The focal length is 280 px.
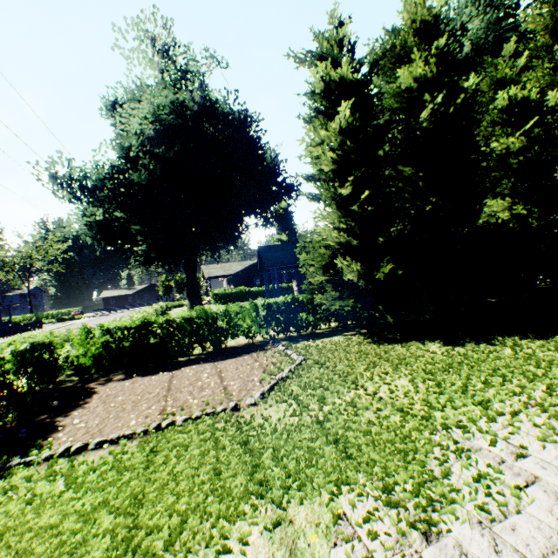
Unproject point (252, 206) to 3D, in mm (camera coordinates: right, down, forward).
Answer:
(-3130, -8570, 32844)

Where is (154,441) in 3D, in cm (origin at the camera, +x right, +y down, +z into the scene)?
(-218, 286, 491)

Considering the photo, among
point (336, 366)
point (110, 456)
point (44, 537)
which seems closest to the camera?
point (44, 537)

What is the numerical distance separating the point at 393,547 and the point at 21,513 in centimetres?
443

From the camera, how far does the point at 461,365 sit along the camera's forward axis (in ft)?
20.5

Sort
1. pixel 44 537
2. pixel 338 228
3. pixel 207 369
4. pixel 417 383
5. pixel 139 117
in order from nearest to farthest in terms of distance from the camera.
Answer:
pixel 44 537
pixel 417 383
pixel 207 369
pixel 338 228
pixel 139 117

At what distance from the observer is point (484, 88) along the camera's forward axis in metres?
14.6

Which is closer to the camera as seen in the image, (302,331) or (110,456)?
(110,456)

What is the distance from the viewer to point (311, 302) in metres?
12.4

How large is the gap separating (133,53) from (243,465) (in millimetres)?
25928

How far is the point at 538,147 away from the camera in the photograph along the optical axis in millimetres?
13398

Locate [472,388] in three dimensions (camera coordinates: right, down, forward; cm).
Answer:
(366, 207, 527)

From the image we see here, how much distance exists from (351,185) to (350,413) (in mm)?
7715

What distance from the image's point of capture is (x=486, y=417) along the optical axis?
4.23 meters

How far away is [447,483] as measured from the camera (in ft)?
10.3

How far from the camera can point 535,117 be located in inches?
479

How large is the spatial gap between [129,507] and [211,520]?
117 centimetres

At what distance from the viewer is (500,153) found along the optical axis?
539 inches

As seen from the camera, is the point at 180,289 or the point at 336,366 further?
the point at 180,289

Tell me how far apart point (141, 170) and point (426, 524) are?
80.5 ft

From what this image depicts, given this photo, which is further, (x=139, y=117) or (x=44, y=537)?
(x=139, y=117)

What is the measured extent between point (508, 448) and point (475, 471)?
797 mm

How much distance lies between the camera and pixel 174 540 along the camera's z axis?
114 inches
